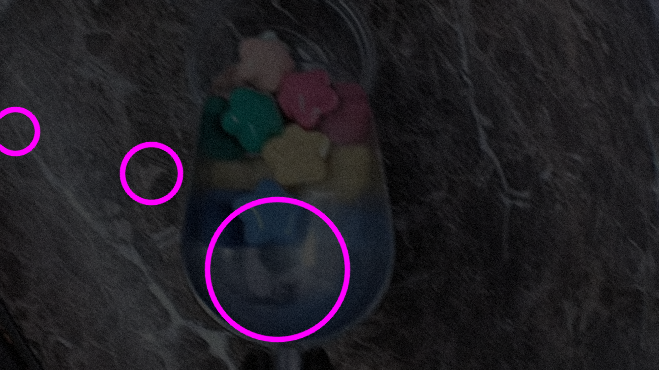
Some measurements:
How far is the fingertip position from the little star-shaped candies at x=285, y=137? 2.9 inches
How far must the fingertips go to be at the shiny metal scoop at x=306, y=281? 1.0 inches
